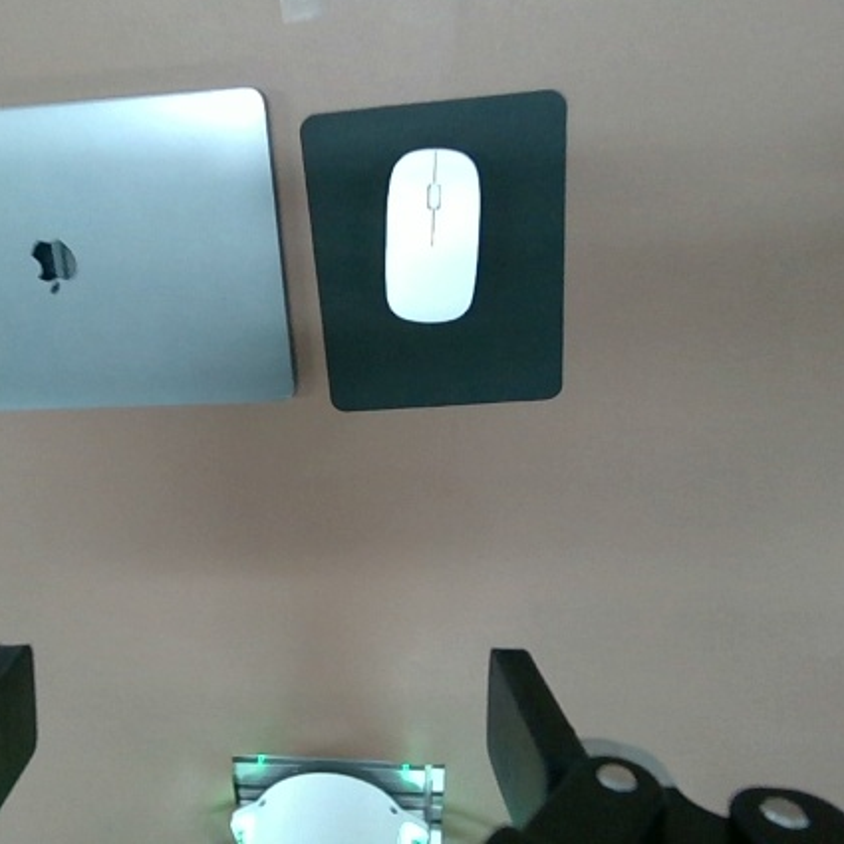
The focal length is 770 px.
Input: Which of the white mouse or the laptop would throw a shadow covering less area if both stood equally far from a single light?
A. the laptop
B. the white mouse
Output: B
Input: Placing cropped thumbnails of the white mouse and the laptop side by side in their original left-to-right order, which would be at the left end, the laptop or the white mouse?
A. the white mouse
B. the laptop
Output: B
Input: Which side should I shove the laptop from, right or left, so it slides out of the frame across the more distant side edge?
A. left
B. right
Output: A
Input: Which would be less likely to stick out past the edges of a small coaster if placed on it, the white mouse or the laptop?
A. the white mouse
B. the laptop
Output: A
